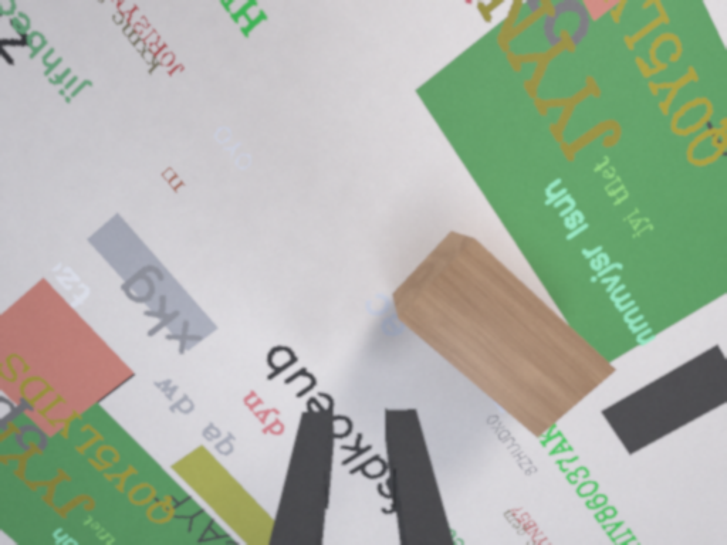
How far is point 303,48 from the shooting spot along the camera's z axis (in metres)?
0.108

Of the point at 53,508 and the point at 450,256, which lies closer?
the point at 450,256

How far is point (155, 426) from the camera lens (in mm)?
140

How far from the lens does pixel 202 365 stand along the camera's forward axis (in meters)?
0.133

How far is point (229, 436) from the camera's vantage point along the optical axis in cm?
14.0

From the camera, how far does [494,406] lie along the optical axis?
0.134m

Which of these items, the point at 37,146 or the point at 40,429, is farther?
the point at 40,429

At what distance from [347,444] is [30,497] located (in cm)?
15.1

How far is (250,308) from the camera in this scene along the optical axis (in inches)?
5.03

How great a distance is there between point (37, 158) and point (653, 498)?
287 mm

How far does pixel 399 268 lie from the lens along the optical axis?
0.123 meters

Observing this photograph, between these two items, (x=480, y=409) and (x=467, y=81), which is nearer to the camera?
(x=467, y=81)

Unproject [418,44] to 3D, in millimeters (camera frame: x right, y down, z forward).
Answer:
(18, -76, 107)

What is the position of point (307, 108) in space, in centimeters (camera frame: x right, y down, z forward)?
(-2.0, -5.7, 11.2)

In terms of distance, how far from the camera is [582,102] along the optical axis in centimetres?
11.0

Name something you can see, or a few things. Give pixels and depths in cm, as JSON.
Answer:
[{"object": "block", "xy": [499, 332], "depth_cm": 9.8}]

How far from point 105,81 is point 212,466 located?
158mm

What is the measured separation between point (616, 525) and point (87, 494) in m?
0.242
